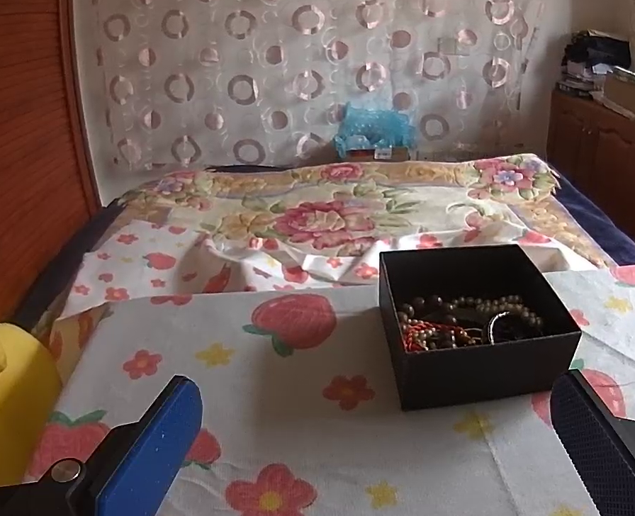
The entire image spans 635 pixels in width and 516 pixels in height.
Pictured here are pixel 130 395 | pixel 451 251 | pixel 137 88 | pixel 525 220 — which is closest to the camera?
pixel 130 395

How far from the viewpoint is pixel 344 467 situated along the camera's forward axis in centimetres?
25.3

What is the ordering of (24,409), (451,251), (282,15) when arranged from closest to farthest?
1. (451,251)
2. (24,409)
3. (282,15)

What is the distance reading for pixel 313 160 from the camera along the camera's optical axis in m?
2.197

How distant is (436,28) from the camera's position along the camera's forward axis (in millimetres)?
1854

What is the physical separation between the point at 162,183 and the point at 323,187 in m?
0.549

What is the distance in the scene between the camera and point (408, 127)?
2043mm

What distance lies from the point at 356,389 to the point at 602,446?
24.8cm

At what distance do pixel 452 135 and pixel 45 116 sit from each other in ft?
6.061

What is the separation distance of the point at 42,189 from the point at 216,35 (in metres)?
1.267

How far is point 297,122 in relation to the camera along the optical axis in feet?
6.866

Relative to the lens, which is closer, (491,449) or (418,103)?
(491,449)

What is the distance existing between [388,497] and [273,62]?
2033 mm

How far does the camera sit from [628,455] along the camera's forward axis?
0.064 m

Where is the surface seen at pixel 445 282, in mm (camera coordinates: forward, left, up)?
(373, -112, -22)

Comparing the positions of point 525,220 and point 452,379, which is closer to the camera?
point 452,379

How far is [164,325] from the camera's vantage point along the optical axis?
1.283 feet

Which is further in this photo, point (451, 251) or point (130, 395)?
point (451, 251)

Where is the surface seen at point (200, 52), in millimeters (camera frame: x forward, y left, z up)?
(1893, 589, 978)

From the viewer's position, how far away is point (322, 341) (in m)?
0.361

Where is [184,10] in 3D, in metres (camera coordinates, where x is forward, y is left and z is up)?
(1.782, 0.674, 1.168)

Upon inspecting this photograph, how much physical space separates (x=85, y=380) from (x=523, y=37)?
2.289 m

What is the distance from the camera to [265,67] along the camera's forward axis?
1.945m
